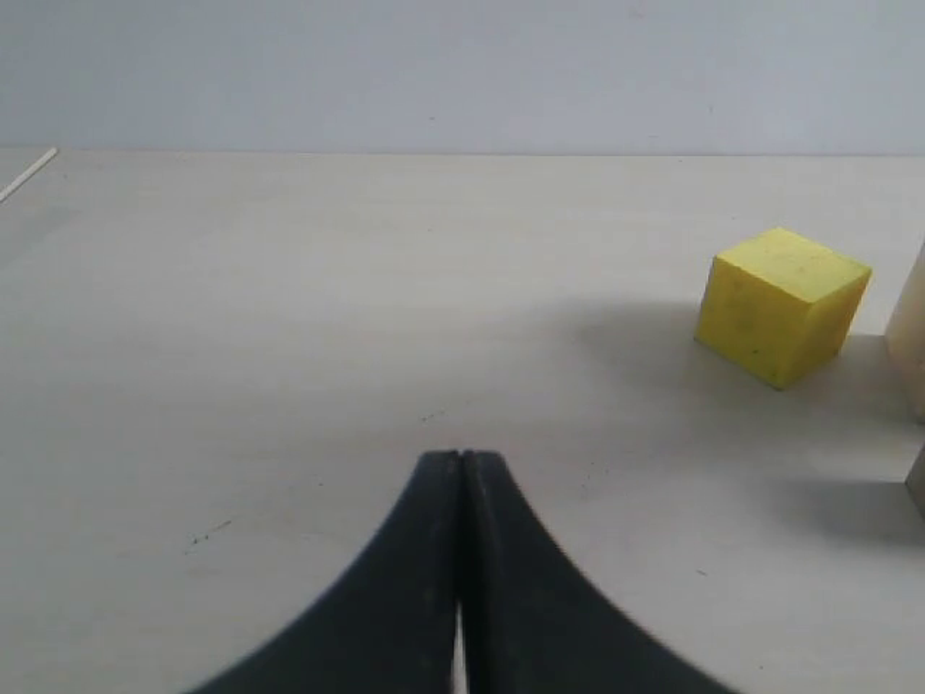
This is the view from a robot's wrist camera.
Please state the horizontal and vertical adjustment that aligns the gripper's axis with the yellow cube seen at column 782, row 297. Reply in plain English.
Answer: The sideways and vertical offset from the gripper's axis to the yellow cube seen at column 782, row 297 is 16.7cm right and 5.1cm down.
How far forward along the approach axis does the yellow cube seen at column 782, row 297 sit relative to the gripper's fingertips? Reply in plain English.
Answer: Along the tool axis, the yellow cube seen at column 782, row 297 sits beyond the tool tip by 25.3cm.
